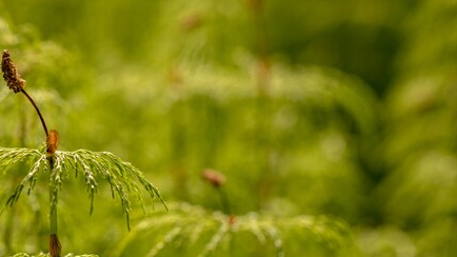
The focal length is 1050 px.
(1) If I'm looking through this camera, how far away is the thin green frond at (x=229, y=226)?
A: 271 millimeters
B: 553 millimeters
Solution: B: 553 millimeters
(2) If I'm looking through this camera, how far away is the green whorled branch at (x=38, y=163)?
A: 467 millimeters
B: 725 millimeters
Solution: A: 467 millimeters
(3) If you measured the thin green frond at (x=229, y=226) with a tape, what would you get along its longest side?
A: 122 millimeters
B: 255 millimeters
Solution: A: 122 millimeters
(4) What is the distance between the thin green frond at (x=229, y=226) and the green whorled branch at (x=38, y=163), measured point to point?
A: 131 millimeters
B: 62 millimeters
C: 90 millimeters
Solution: A: 131 millimeters
